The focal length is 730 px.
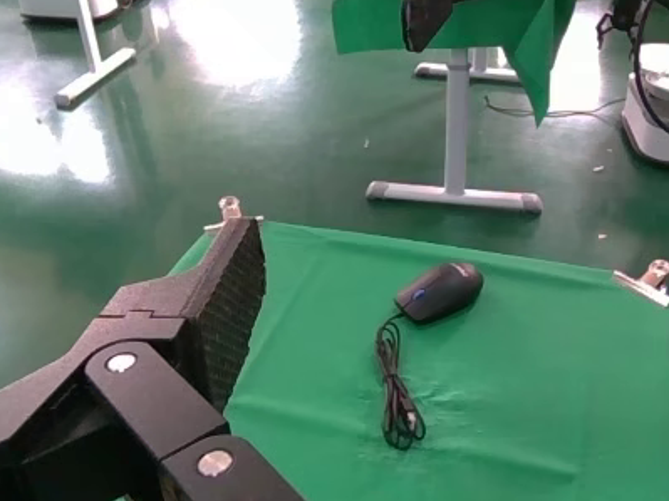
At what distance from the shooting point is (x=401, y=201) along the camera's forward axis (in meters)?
2.23

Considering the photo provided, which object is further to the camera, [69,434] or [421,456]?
[421,456]

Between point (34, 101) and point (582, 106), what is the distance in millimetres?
2056

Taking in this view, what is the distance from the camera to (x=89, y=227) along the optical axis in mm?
2207

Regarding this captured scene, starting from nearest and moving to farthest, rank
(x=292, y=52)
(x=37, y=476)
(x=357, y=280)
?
(x=37, y=476), (x=357, y=280), (x=292, y=52)

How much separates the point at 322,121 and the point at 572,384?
205.5cm

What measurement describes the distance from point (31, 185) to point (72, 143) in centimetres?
26.8

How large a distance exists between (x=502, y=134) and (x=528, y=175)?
28.5cm

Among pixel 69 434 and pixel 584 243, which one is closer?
pixel 69 434

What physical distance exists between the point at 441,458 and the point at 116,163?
203.9 cm

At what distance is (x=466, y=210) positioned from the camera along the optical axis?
2.18m

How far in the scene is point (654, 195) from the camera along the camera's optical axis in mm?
2191

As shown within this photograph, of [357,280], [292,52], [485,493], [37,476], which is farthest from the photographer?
[292,52]

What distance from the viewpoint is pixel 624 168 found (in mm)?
2332

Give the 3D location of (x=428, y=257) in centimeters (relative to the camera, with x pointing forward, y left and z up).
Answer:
(89.9, -11.8, -0.8)

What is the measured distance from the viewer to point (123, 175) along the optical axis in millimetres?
2420

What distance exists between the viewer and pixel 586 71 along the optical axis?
297.0cm

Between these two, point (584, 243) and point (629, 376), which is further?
point (584, 243)

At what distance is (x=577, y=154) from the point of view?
7.912 feet

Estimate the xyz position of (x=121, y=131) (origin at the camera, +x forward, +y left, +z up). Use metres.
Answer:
(2.650, 0.721, 0.417)

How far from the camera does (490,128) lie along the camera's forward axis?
8.470 feet

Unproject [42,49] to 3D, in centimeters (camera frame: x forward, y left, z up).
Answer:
(326.3, 121.4, 85.8)

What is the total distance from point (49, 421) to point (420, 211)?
2.11 m
